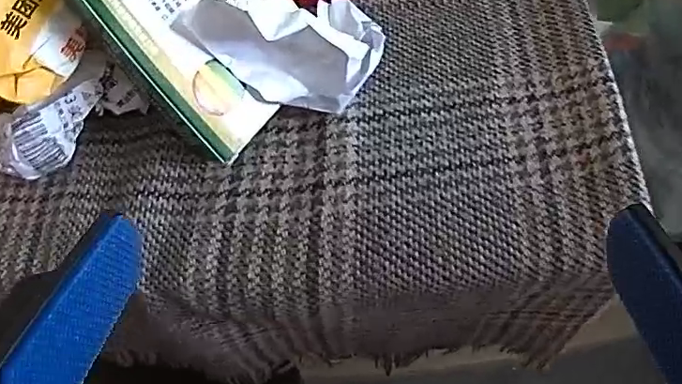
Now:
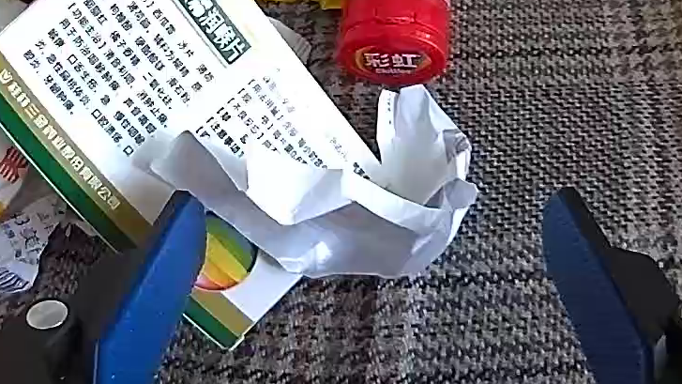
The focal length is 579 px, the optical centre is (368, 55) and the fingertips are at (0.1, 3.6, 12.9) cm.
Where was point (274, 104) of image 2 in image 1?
out of view
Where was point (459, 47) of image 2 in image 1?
out of view
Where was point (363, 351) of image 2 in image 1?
[320, 165]
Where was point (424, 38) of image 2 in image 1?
out of view
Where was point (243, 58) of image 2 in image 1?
out of view
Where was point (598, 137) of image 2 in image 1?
[470, 26]
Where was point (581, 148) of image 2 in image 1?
[459, 33]
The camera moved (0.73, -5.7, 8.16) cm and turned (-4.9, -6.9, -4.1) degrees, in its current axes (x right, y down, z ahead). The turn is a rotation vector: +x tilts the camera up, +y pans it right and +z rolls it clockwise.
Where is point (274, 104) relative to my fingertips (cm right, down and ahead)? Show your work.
Match in image 1: out of view, so can't triangulate
Depth by eye ≈ 13.9 cm
Right of the camera = (x − centre x) × depth ÷ focal length = (274 − 368) × 13.9 ÷ 579 = -2.3 cm
Down from the camera = (y − centre y) × depth ÷ focal length = (104 − 55) × 13.9 ÷ 579 = 1.2 cm
Offset = (right, down, depth) − fingertips = (-2.3, 1.2, 13.9) − (0.1, 3.6, 12.9) = (-2.4, -2.4, 1.0) cm
Between the fingers? no
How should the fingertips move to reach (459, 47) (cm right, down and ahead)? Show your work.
Match in image 1: out of view, so can't triangulate
Depth by eye ≈ 19.7 cm
Right of the camera = (x − centre x) × depth ÷ focal length = (459 − 368) × 19.7 ÷ 579 = 3.1 cm
Down from the camera = (y − centre y) × depth ÷ focal length = (47 − 55) × 19.7 ÷ 579 = -0.3 cm
Offset = (right, down, depth) − fingertips = (3.1, -0.3, 19.7) − (0.1, 3.6, 12.9) = (3.0, -3.9, 6.8) cm
Between the fingers? no
